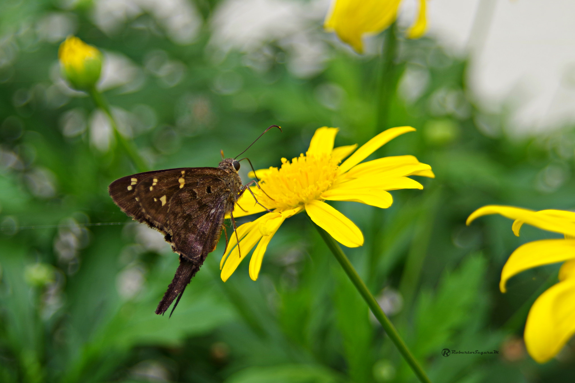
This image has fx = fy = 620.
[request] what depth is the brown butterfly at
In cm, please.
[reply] The camera is 14.9 cm from the brown butterfly.
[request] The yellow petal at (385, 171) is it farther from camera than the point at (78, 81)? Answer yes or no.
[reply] no
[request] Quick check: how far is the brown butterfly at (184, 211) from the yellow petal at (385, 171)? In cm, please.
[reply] It's about 5.0 cm.
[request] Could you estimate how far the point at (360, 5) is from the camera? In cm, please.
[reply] 14.6 cm, roughly.
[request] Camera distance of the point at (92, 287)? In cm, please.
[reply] Close to 20.6 cm.
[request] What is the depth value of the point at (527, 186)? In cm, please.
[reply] I'd estimate 20.4 cm.
